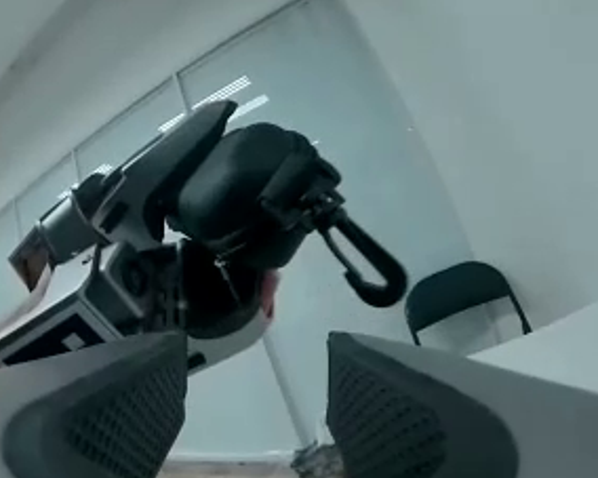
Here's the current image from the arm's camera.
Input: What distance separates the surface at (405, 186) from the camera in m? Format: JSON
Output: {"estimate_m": 1.46}
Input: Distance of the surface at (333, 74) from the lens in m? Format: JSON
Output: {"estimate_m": 1.49}
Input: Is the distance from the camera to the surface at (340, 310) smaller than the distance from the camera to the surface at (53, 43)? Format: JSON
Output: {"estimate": true}
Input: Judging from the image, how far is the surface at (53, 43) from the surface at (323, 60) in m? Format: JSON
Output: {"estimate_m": 2.59}
